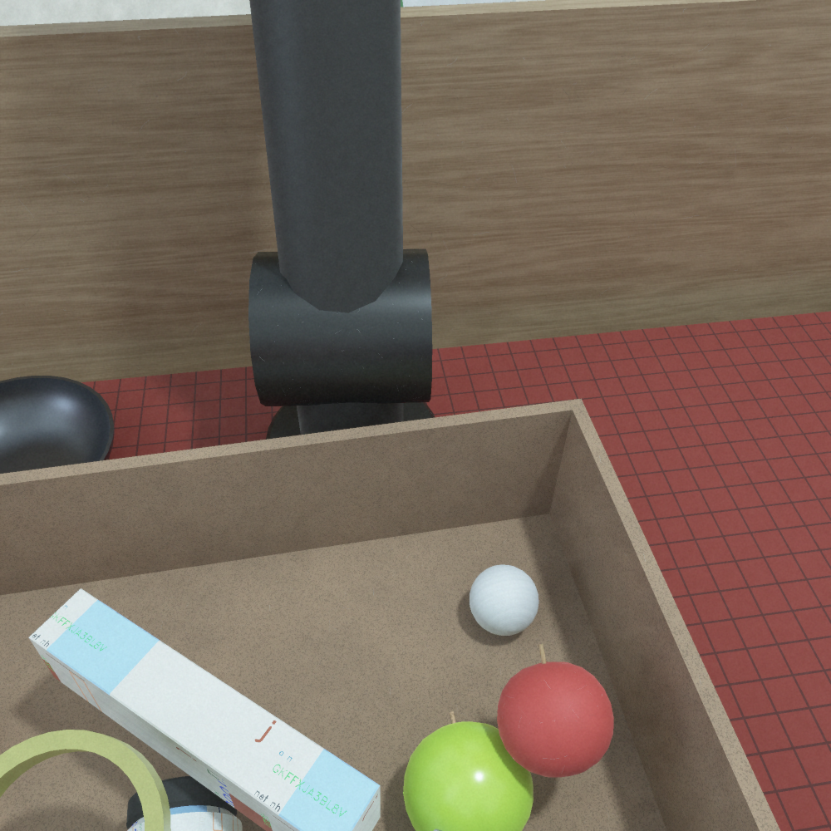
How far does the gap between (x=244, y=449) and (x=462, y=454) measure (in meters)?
0.146

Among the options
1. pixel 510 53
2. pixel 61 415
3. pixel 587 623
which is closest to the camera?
pixel 587 623

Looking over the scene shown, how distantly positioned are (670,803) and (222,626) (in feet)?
0.997

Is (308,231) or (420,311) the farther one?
(420,311)

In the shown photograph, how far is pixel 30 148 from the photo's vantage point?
1.928 feet

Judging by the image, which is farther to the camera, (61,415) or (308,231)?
(61,415)

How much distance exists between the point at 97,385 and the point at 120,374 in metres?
0.054

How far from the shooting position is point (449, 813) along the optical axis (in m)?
0.402

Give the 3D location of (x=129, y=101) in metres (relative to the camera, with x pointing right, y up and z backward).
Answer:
(-0.210, 0.230, -0.574)

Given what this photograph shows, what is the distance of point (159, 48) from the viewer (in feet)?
1.806

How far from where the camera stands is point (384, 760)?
1.578 ft

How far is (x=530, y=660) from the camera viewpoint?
52.7cm

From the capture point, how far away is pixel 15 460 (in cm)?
64.1

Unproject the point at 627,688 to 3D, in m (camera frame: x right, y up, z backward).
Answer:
(0.132, -0.170, -0.489)

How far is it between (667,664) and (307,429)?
0.967 ft

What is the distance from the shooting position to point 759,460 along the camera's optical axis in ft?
2.141

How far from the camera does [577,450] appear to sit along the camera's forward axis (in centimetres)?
52.6

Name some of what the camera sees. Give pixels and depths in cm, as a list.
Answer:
- ball (504, 600): 50.9 cm
